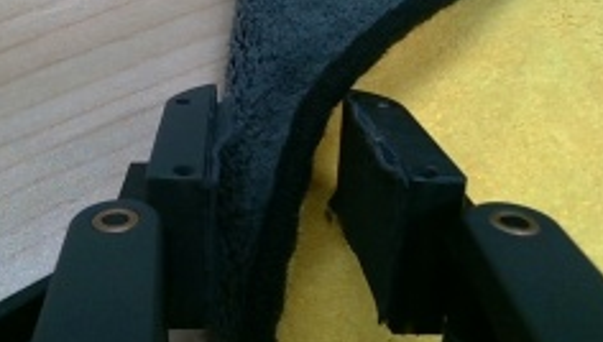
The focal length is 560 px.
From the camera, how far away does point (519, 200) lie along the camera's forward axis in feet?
0.40

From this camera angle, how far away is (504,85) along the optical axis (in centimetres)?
14.6

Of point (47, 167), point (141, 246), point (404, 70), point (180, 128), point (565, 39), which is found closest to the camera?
point (141, 246)

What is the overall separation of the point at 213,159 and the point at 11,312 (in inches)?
1.34

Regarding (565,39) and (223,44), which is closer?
(223,44)

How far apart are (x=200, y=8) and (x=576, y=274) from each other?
0.324 feet

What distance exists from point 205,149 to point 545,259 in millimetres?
45

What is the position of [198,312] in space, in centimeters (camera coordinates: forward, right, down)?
(7.9, -1.5, 2.0)

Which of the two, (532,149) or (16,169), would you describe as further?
(532,149)

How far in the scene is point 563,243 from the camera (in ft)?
0.23

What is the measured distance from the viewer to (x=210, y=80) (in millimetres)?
116

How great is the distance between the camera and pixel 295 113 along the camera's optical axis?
0.335ft

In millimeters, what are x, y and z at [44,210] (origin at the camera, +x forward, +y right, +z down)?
(102, -49, 8)

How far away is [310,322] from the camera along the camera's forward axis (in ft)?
0.31

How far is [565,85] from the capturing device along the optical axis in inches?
5.94

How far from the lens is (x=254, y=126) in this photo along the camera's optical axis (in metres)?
0.10

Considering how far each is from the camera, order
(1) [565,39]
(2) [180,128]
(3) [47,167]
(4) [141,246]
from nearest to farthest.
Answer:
1. (4) [141,246]
2. (2) [180,128]
3. (3) [47,167]
4. (1) [565,39]

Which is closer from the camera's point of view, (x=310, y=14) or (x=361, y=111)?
(x=361, y=111)

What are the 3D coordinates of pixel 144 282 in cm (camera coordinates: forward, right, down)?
(5.9, -1.7, 1.2)

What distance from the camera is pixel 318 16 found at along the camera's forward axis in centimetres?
12.2

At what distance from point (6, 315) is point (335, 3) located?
9.4 cm

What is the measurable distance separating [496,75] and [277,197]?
8.1 centimetres

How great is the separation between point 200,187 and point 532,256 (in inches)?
1.60
